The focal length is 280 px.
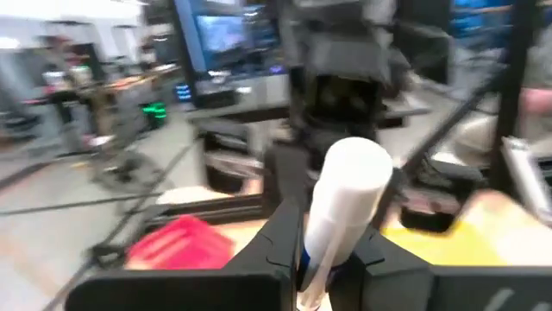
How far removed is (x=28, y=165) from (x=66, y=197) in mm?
1590

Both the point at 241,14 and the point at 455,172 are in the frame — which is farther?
the point at 241,14

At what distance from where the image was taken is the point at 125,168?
2.288 meters

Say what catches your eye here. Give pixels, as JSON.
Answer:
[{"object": "white barrel", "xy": [346, 199]}]

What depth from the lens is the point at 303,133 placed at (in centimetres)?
19.7

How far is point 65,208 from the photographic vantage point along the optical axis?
265.6 centimetres

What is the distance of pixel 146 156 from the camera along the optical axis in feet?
7.690

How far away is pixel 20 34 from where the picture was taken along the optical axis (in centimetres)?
356.1

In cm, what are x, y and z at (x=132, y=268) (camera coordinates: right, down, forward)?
(-26.0, 19.6, 49.3)

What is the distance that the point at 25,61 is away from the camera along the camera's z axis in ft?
10.791

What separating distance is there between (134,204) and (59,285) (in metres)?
0.868

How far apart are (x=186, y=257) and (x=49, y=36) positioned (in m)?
4.795

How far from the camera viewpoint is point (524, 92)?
463 mm

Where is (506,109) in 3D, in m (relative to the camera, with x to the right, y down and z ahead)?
(0.397, -0.085, 0.479)

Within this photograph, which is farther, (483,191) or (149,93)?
(149,93)

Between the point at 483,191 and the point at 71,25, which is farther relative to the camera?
the point at 71,25

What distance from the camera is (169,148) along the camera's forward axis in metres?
3.595

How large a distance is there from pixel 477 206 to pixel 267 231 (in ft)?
1.848
